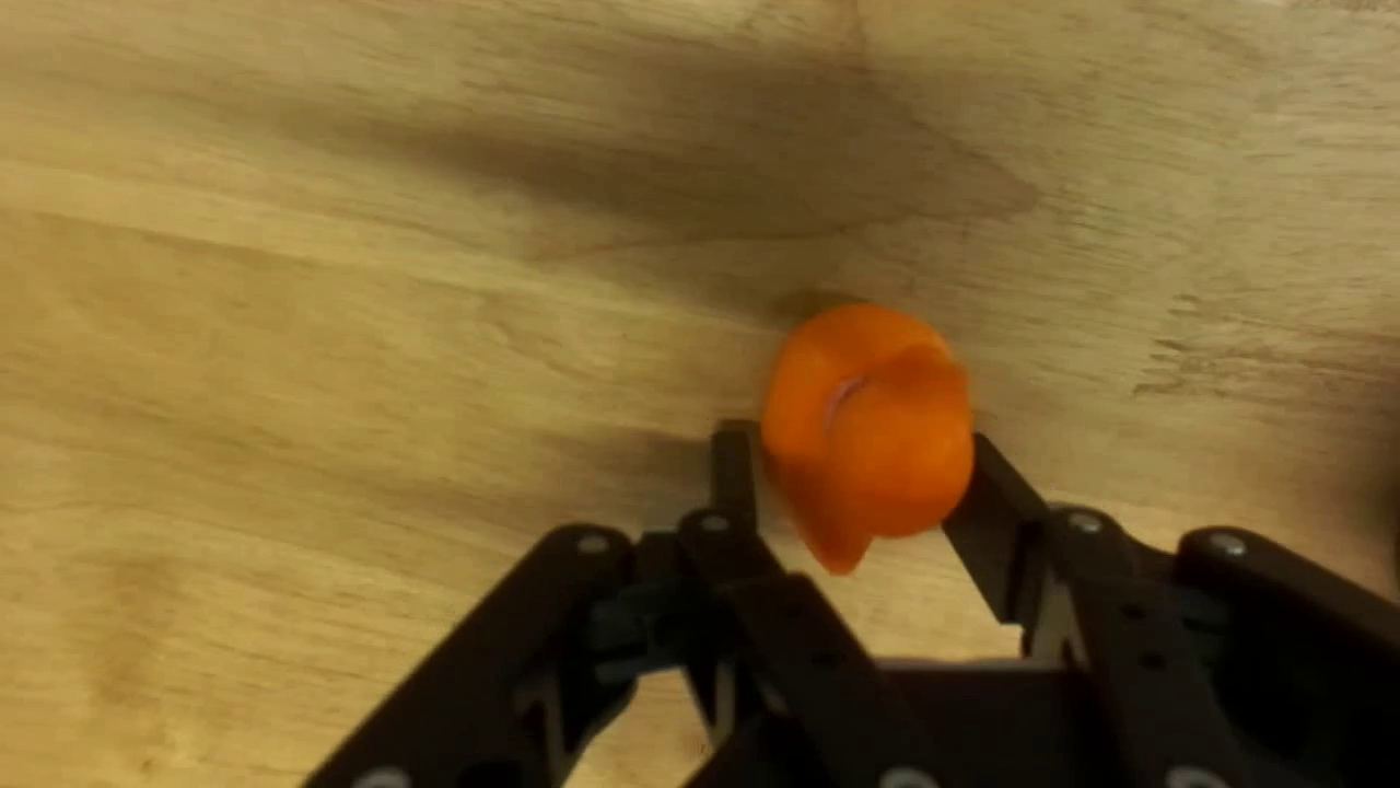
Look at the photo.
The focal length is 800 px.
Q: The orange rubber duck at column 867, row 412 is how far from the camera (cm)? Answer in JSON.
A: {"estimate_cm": 13.6}
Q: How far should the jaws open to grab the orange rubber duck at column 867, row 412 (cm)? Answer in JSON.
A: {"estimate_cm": 4.0}
